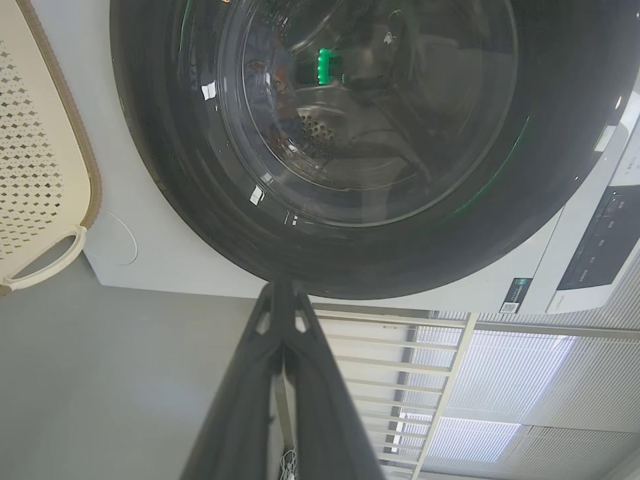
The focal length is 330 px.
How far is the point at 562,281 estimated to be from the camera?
0.43m

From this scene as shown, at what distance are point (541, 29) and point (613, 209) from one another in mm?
220

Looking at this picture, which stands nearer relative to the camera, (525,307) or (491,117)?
(491,117)

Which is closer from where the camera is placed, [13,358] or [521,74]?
[521,74]

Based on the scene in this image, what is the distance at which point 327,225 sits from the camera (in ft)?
1.27

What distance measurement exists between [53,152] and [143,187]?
101 mm

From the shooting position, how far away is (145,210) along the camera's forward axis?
0.40m

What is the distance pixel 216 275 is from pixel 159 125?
0.23m

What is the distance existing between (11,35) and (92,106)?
0.292 feet

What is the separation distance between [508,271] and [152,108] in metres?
0.44

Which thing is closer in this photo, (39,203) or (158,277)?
(39,203)

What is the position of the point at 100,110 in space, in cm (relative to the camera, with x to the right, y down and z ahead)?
(-23.6, -14.0, 32.3)

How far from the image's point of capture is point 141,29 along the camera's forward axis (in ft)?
0.82

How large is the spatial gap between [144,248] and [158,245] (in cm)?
2.4

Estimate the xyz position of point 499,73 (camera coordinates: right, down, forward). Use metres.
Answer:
(0.159, -0.148, 0.296)

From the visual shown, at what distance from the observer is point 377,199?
0.38 m

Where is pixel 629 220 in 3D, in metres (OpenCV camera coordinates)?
(0.335, -0.022, 0.372)

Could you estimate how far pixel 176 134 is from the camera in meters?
0.31

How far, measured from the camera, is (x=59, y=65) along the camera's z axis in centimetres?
29.6

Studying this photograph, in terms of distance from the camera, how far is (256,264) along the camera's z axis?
1.281 feet

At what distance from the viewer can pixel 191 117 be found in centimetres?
31.5
